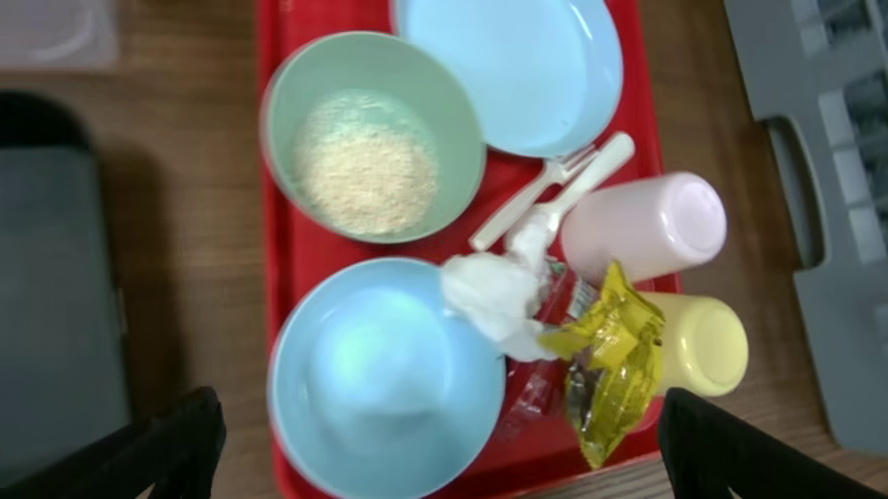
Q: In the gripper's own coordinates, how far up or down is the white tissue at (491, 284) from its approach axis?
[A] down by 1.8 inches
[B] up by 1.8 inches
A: [A]
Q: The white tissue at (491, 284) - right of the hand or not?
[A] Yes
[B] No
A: [A]
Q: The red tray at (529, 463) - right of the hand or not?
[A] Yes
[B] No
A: [A]
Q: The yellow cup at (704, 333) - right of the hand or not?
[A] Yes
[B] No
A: [A]
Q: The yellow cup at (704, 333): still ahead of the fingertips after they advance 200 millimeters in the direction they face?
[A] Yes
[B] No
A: [B]
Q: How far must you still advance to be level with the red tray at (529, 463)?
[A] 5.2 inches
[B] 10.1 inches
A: [A]
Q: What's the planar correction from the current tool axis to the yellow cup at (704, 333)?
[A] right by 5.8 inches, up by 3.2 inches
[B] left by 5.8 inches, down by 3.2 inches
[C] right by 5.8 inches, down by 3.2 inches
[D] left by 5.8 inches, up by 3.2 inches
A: [C]
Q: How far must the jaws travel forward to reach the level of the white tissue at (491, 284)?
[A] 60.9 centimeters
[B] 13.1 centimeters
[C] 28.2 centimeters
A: [B]
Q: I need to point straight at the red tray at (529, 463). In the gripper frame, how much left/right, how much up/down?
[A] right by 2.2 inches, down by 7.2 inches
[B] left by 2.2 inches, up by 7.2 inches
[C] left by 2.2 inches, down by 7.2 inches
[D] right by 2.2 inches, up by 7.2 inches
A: [A]
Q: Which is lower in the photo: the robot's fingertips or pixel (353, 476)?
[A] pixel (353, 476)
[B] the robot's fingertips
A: [A]
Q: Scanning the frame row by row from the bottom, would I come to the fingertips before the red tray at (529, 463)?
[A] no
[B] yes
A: [A]
